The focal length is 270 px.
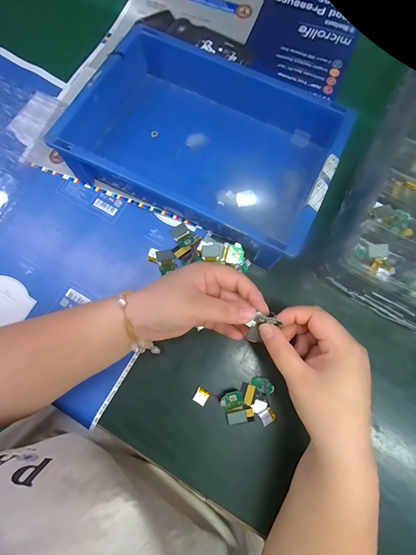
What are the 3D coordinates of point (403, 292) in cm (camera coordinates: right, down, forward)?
(20.9, 1.6, 29.3)

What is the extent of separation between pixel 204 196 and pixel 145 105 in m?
0.166

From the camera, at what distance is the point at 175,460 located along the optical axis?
30.1 cm

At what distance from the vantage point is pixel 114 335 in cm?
25.5

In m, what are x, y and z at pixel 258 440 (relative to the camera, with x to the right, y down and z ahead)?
(0.056, 0.179, 0.299)

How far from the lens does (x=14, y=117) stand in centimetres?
38.4

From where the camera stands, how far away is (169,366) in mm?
323

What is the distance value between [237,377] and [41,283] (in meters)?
0.267

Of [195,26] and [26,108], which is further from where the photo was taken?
[195,26]

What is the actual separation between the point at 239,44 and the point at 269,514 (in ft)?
2.103

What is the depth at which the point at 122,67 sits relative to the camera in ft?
1.137

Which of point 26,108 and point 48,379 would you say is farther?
point 26,108

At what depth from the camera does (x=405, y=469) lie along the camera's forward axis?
30.0 cm

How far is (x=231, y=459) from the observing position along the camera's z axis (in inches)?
11.69

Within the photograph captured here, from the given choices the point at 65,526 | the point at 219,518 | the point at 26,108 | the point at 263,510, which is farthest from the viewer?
the point at 26,108

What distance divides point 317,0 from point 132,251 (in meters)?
0.519

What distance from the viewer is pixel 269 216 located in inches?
13.54

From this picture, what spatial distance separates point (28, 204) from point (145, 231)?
0.161 metres

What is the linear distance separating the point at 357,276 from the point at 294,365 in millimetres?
134

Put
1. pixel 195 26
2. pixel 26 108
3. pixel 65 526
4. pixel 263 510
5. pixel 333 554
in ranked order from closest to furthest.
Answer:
pixel 65 526, pixel 333 554, pixel 263 510, pixel 26 108, pixel 195 26

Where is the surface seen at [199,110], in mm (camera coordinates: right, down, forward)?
(-12, -237, 389)

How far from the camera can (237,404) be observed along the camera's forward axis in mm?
304

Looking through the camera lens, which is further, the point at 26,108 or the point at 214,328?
the point at 26,108
